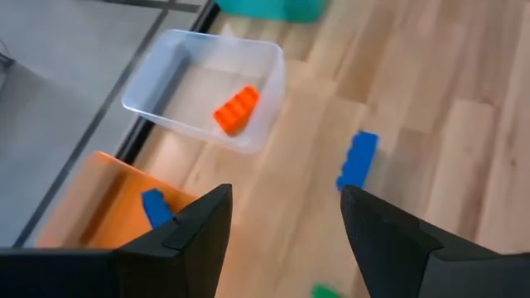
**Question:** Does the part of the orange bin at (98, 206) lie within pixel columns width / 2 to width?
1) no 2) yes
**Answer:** 1

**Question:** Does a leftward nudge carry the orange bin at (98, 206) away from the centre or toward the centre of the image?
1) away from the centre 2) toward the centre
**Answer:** 1

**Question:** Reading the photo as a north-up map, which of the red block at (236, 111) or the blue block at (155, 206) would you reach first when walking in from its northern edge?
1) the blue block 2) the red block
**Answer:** 2

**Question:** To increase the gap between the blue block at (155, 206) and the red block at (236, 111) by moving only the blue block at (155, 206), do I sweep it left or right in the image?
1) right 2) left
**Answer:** 2

